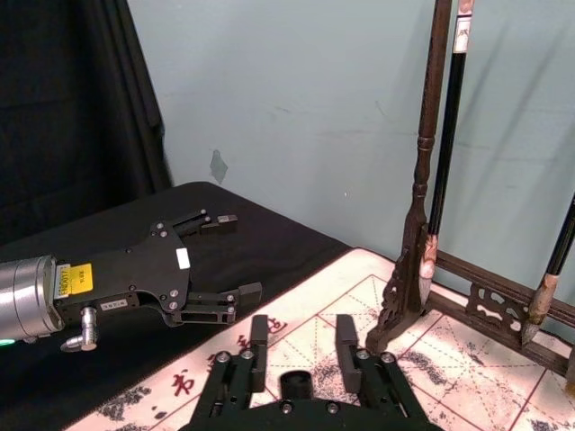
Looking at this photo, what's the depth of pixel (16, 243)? 57.2 cm
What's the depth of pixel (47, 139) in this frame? 71.6 cm
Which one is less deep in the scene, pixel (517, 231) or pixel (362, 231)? Pixel (517, 231)
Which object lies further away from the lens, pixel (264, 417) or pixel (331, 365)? Pixel (331, 365)
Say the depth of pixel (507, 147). 33.2 cm
